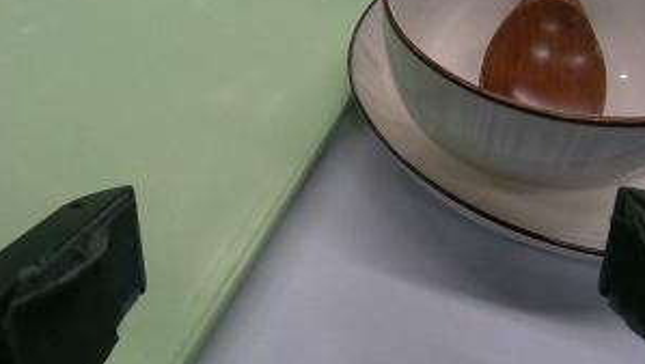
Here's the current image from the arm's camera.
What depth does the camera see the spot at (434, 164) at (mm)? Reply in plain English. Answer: I'd estimate 160mm.
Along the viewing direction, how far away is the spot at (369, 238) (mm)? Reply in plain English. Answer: Maybe 182mm.
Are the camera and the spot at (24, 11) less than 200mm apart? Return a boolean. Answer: False
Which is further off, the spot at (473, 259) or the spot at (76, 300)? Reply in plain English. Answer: The spot at (473, 259) lies farther out.
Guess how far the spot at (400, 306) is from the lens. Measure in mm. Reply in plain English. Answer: The spot at (400, 306) sits about 165mm away.
